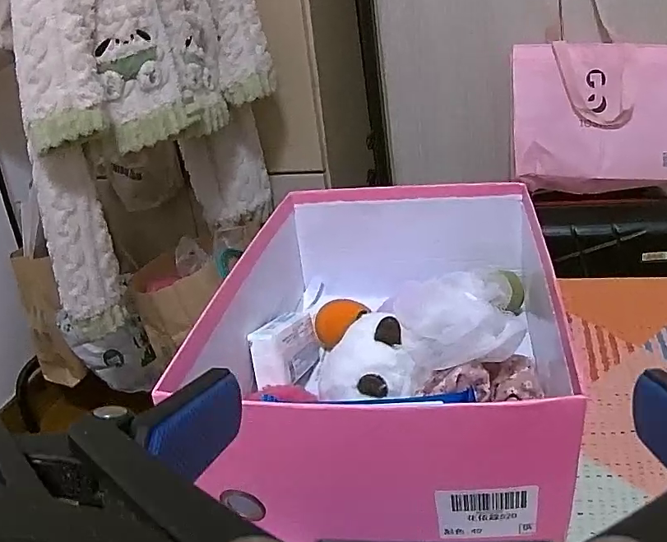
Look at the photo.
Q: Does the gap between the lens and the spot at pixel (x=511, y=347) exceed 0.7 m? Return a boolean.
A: false
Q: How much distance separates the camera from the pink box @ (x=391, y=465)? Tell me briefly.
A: About 0.275 m from the camera.
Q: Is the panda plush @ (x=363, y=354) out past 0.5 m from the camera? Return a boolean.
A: false
